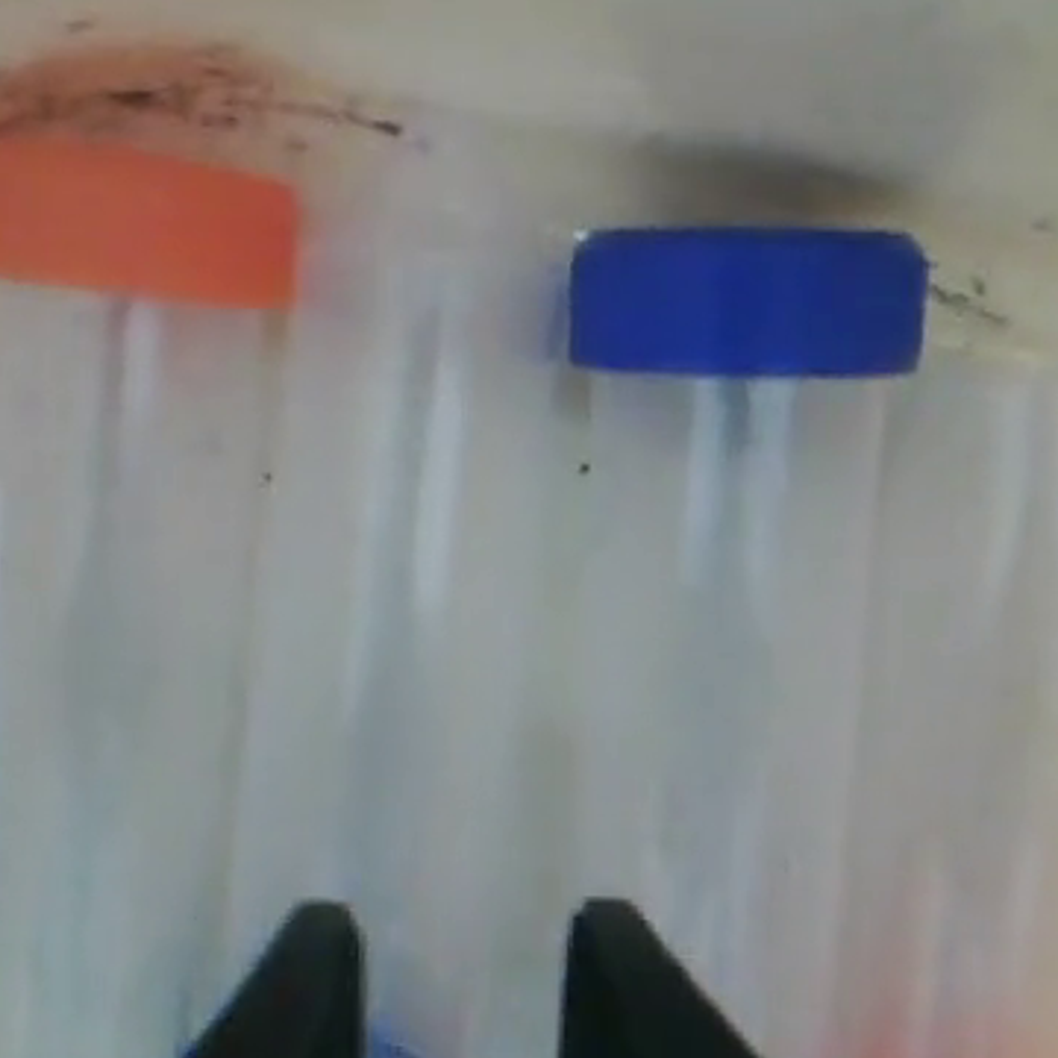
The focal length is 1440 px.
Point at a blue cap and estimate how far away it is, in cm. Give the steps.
Position in the image: (665, 301)
Edge pixels: (571, 304), (924, 304)
Size in the image = 924 - 571 = 353 px
True size ~ 3.3 cm
Depth = focal length * true size / size in the image = 1440 * 3.3 / 353 = 13.5 cm
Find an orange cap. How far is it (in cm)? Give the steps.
Position in the image: (57, 213)
Edge pixels: (109, 291), (128, 148)
Size in the image = sqrt((128 - 109)**2 + (291 - 148)**2) = 144 px
True size ~ 1.4 cm
Depth = focal length * true size / size in the image = 1440 * 1.4 / 144 = 14.0 cm
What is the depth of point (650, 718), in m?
0.170
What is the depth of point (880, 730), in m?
0.169
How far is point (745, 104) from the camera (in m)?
0.124
